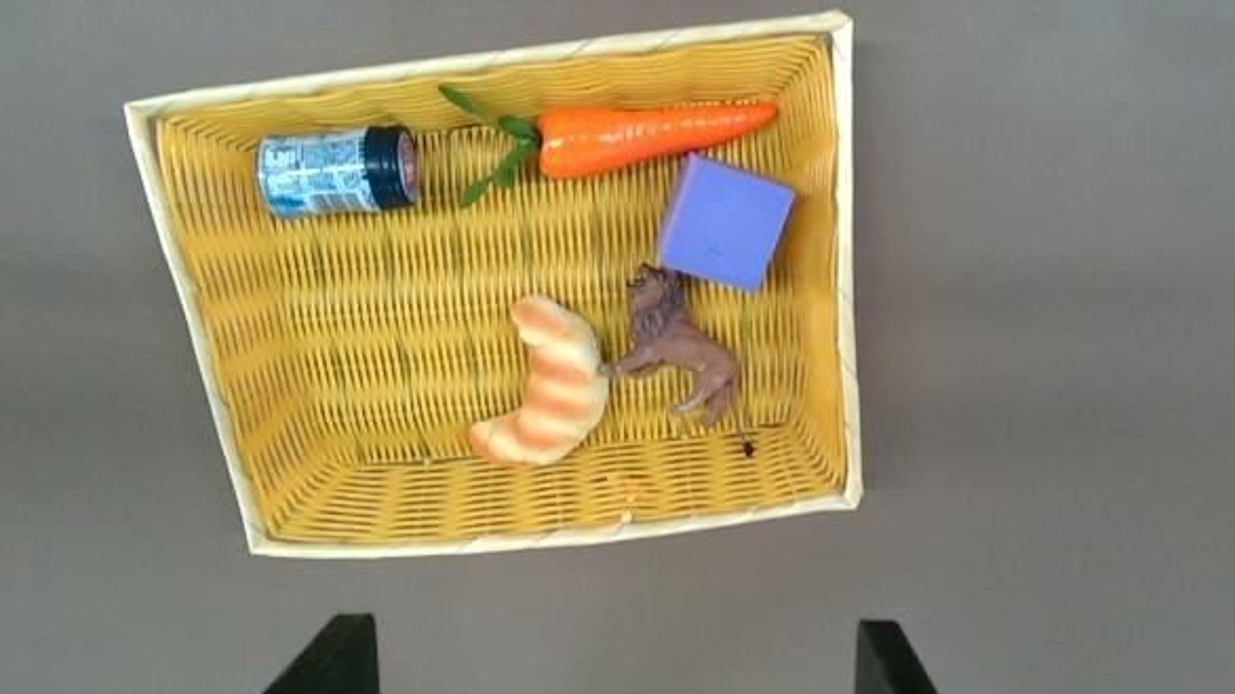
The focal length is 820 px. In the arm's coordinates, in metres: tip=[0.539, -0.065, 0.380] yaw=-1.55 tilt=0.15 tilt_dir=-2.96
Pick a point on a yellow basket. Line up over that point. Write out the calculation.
Yellow basket: pixel (222, 403)
Where the gripper would land: (641, 288)
Error right in the image: about -0.249 m
Error up in the image: about -0.062 m
Image right, in the arm's axes = (cos(yaw), sin(yaw)) = (cos(-1.55), sin(-1.55)) = (0.021, -1.000)
Image up, in the arm's axes = (-sin(yaw), cos(yaw)) = (1.000, 0.021)
Move = error right * image right + error up * image up = -0.249 * (0.021, -1.000) + (-0.062) * (1.000, 0.021) = (-0.067, 0.248) m
Goal = tip + move = (0.539, -0.065) + (-0.067, 0.248) = (0.472, 0.183) m
Distance to move = sqrt((-0.067)^2 + 0.248^2) = 0.257 m
Lined up before moving (within 0.02 m)? 0.257 >= 0.02, so no
